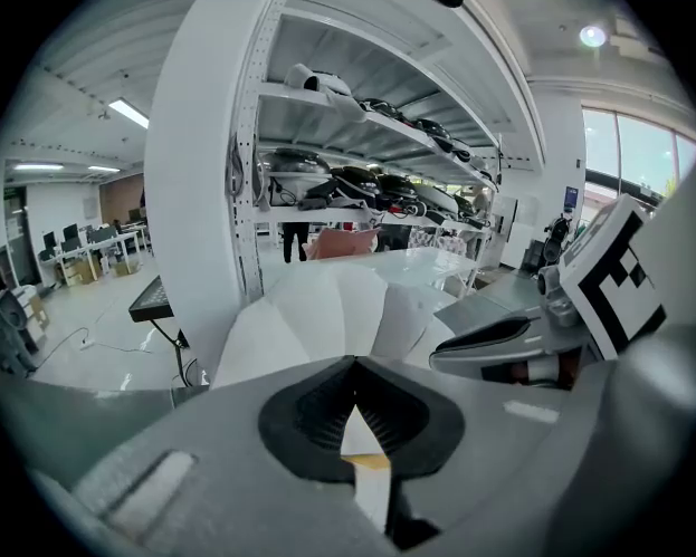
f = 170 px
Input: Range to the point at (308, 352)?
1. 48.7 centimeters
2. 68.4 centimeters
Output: 1.
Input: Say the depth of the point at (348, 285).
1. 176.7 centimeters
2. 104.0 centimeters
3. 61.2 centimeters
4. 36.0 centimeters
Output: 3.
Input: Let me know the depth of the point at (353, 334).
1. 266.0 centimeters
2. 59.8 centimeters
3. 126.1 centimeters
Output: 2.
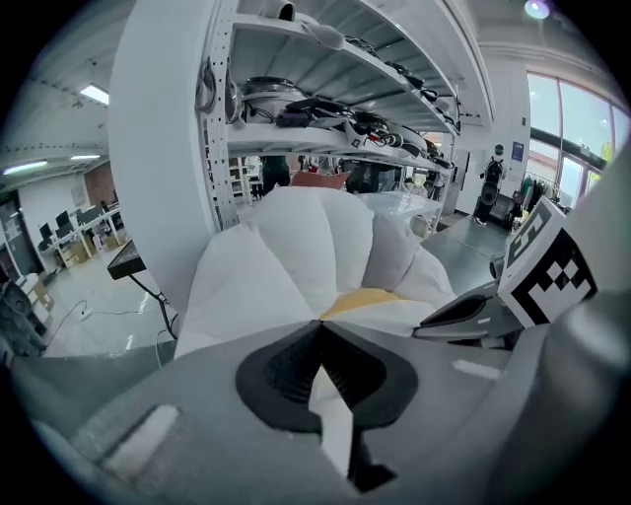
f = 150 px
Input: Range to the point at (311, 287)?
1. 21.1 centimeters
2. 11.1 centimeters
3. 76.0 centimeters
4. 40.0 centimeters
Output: 4.
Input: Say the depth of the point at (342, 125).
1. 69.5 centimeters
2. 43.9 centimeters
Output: 2.
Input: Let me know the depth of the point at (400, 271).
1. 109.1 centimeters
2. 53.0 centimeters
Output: 2.
